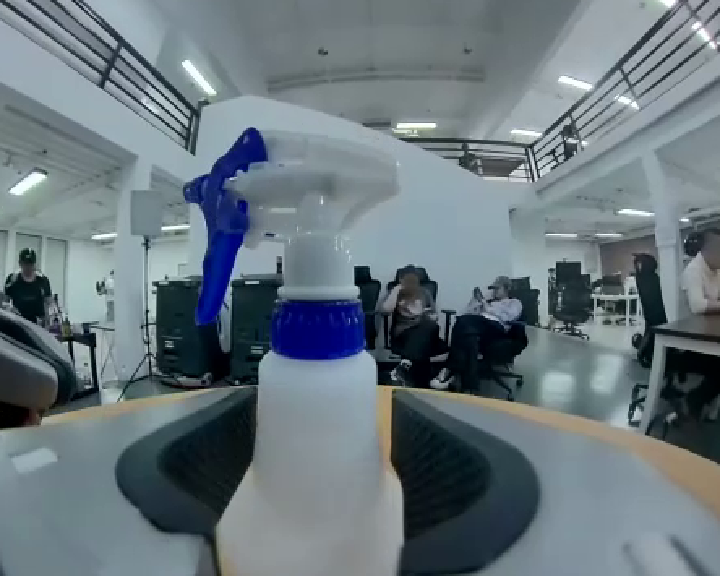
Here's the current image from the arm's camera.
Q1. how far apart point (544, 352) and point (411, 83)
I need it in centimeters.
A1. 512.7

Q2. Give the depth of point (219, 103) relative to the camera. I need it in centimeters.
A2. 246.2

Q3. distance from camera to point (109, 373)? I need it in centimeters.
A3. 155.2

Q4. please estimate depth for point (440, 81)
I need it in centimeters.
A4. 394.9

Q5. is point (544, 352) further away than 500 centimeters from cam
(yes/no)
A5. no

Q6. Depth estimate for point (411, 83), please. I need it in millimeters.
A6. 4037

